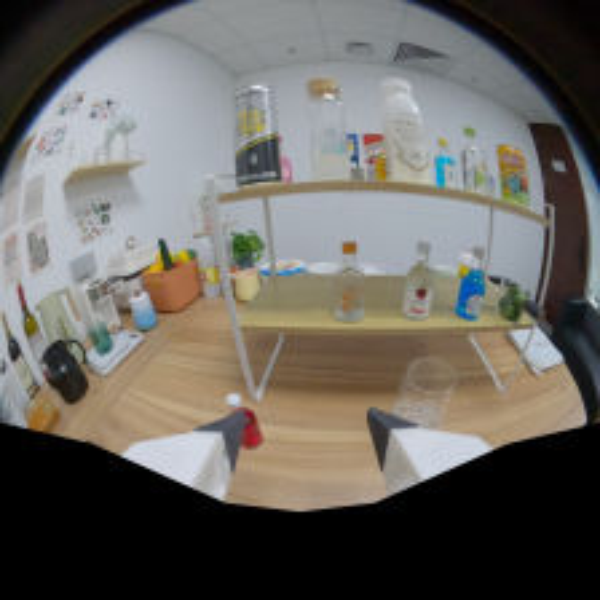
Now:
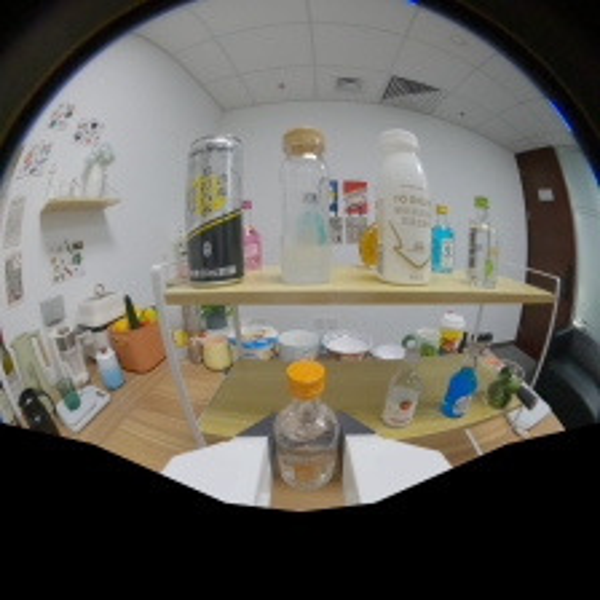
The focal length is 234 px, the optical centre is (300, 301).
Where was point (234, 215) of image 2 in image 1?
[273, 137]
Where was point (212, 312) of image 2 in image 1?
[241, 258]
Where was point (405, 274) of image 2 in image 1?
[408, 174]
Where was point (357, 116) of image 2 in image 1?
[371, 75]
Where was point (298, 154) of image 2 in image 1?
[319, 95]
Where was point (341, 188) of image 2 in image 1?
[361, 141]
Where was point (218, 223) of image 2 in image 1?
[261, 142]
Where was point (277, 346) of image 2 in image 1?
[305, 277]
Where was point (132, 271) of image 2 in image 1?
[160, 226]
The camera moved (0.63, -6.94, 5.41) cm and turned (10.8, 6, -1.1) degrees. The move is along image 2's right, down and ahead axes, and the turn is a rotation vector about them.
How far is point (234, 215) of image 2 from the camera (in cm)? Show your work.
Same point in image 1: (273, 137)
Lens distortion: too large to triangulate
Depth by eye ≈ 19.2 cm
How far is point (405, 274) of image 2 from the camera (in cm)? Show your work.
Same point in image 1: (408, 174)
Lens distortion: too large to triangulate
Depth by eye ≈ 18.3 cm
